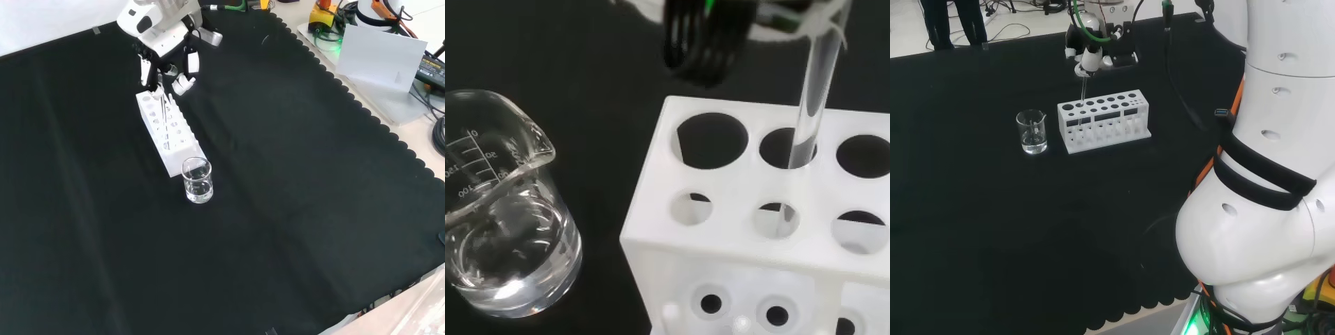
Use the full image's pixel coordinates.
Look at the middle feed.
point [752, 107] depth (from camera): 10 in
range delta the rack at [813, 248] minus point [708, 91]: -7 in
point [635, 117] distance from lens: 15 in
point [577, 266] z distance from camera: 13 in
